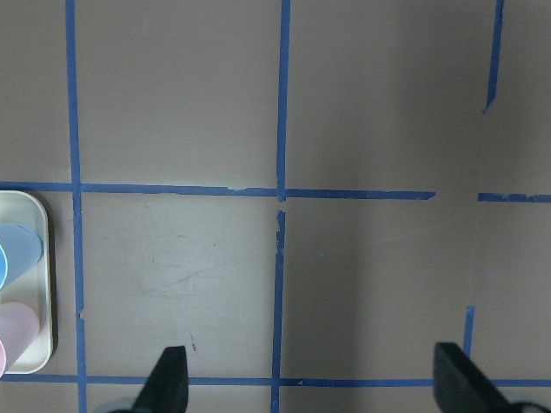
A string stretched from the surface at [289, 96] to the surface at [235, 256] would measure 0.201 m.
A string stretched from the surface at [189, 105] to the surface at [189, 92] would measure 0.015 m.
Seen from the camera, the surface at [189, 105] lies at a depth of 0.466 m.
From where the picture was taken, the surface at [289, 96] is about 0.468 m away.
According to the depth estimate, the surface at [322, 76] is 0.466 m from the camera.
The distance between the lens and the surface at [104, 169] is 0.473 m.
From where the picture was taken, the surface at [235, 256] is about 0.489 m away.
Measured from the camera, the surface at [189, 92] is 0.465 m away.
